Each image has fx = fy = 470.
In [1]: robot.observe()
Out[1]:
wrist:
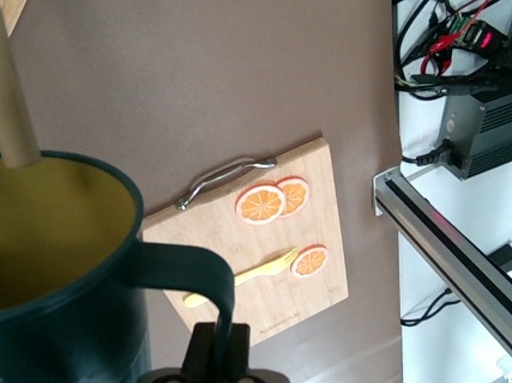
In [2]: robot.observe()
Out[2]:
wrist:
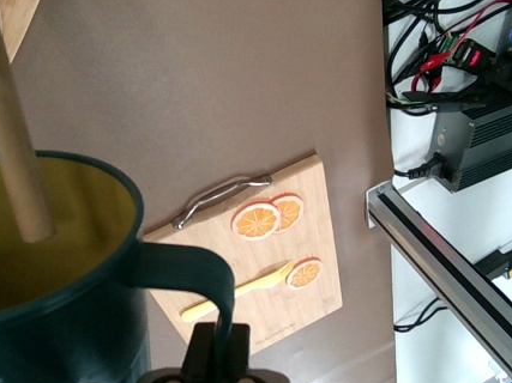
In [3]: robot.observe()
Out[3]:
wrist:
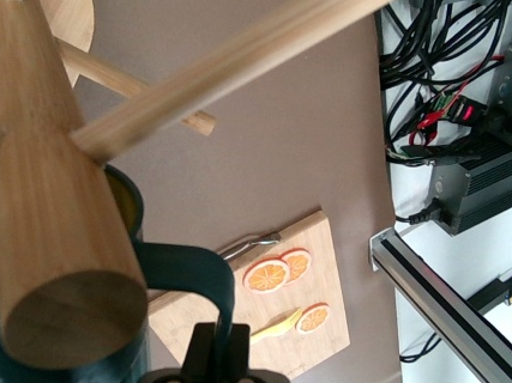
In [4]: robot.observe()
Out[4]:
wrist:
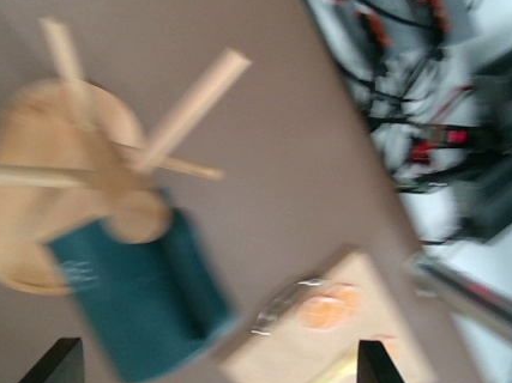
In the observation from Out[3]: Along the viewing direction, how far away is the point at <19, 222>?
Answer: Approximately 8.2cm.
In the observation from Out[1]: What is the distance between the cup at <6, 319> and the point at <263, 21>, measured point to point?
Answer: Close to 36.5cm.
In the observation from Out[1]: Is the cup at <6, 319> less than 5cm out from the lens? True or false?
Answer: False
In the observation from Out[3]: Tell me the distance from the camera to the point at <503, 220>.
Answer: About 81.3cm.
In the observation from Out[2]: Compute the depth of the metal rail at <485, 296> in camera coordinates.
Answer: It's 49.3cm away.
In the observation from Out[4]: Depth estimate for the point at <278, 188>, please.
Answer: That's 56.7cm.
